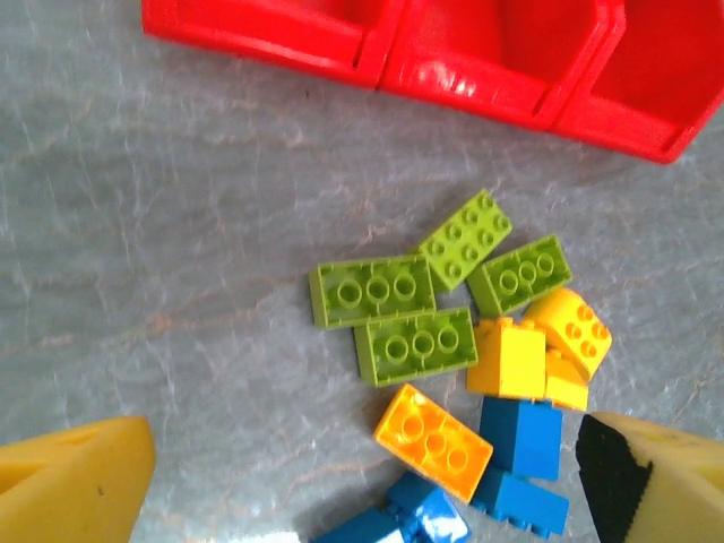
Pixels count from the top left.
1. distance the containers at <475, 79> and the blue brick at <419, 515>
0.235 meters
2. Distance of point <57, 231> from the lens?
0.203 meters
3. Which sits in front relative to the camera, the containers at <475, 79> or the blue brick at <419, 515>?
the blue brick
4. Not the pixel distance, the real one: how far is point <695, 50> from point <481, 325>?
0.258 meters
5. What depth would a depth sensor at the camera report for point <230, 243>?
0.231 meters
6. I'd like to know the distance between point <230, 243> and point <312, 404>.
0.094 meters
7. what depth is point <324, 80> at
0.267 meters
